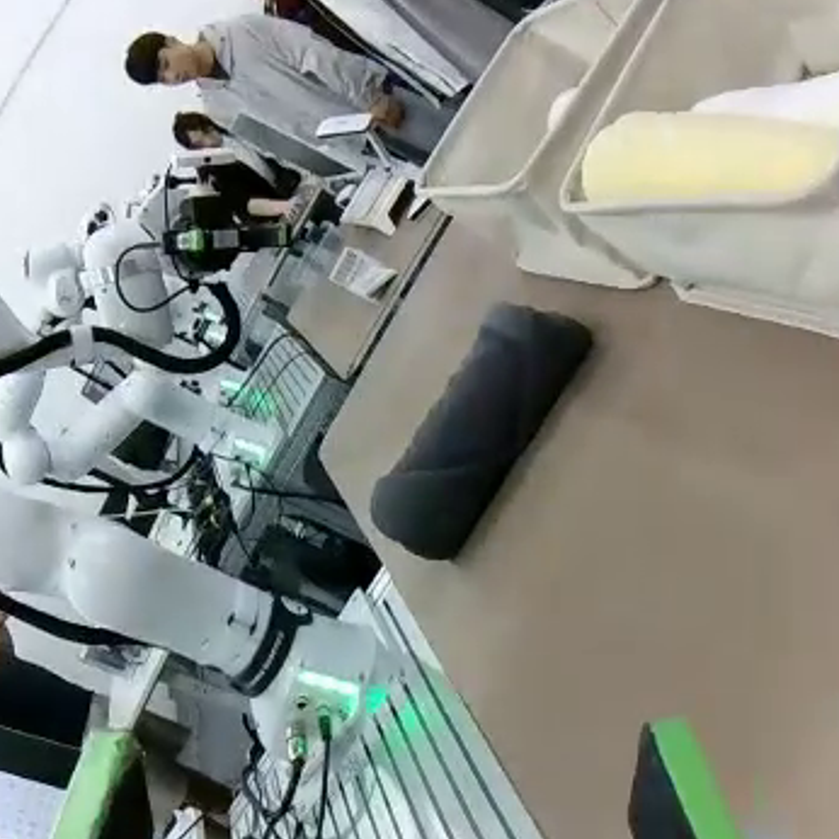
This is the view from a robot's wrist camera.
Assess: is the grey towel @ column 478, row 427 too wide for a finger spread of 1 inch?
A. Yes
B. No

A.

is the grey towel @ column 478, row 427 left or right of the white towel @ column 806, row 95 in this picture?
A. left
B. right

A.

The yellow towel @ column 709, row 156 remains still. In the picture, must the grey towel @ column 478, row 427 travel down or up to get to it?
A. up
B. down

A.

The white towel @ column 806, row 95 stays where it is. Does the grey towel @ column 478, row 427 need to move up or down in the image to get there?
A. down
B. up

B.

